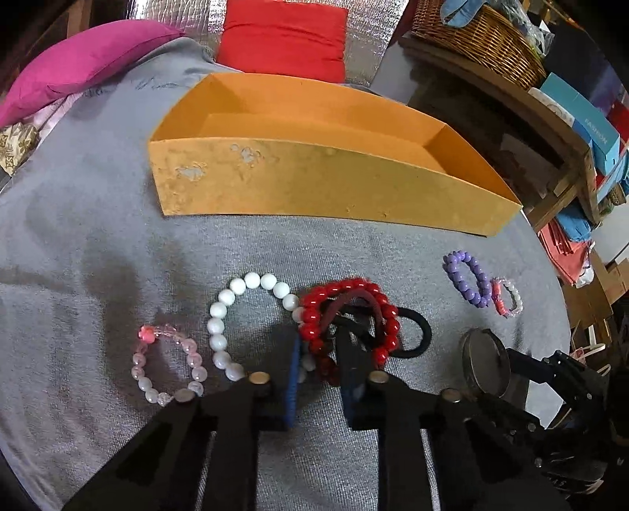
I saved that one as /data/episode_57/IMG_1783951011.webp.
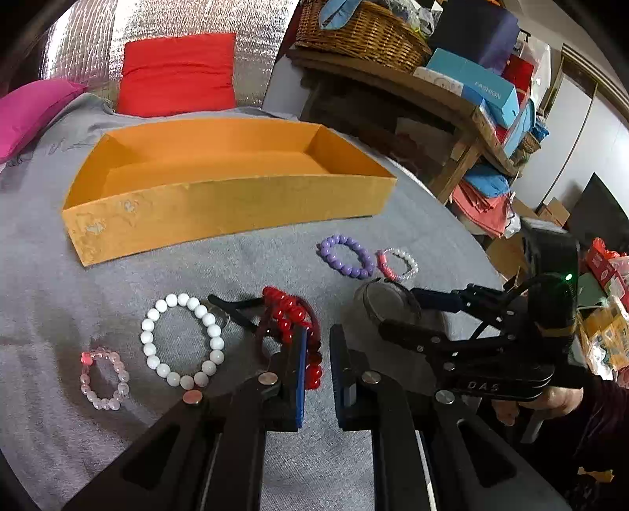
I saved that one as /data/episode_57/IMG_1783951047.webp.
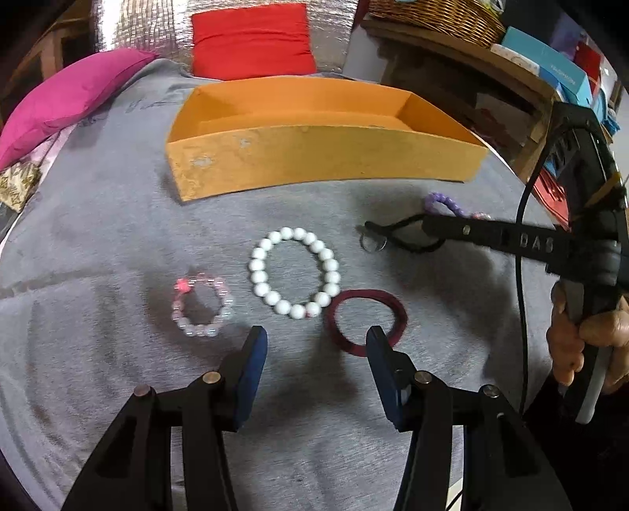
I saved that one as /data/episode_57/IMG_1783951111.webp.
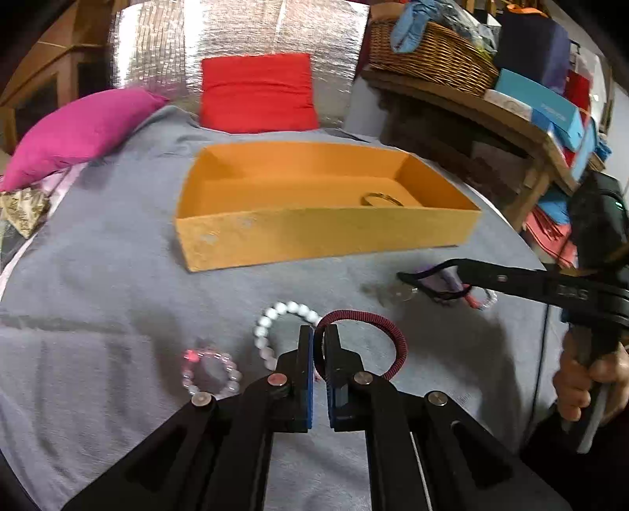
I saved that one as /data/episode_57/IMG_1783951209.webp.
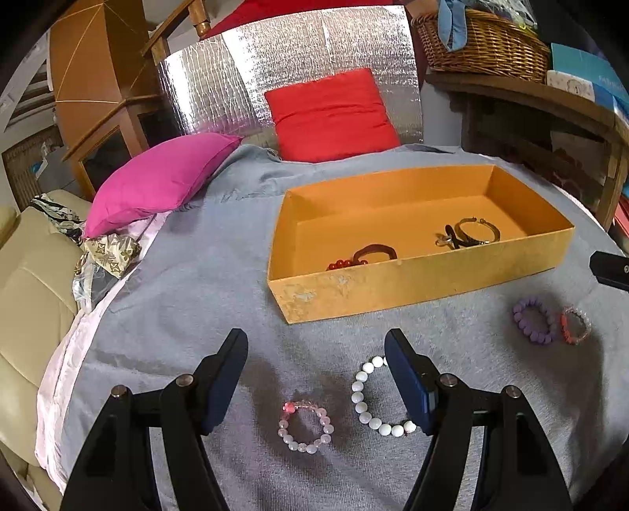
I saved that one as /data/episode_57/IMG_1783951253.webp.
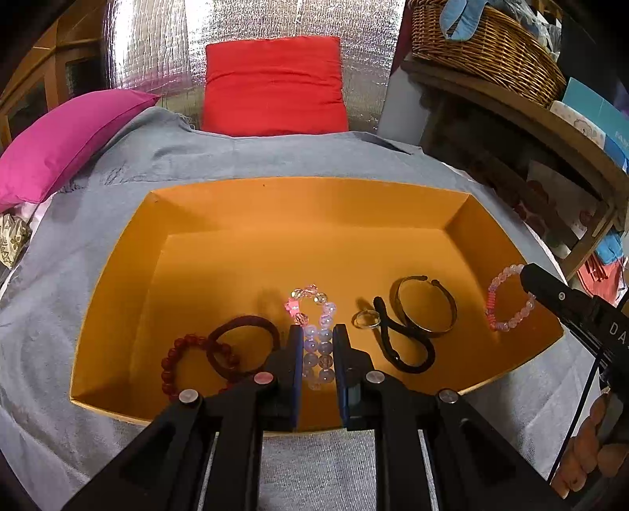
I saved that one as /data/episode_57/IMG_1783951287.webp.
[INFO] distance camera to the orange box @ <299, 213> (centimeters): 24
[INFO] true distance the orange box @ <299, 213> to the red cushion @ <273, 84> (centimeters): 51
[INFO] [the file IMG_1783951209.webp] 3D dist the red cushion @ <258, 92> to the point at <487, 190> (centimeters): 88
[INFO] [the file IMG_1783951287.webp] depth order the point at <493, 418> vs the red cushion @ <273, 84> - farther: red cushion @ <273, 84>
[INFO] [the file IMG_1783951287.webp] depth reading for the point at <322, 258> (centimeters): 23
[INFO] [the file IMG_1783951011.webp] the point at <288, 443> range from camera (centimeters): 10
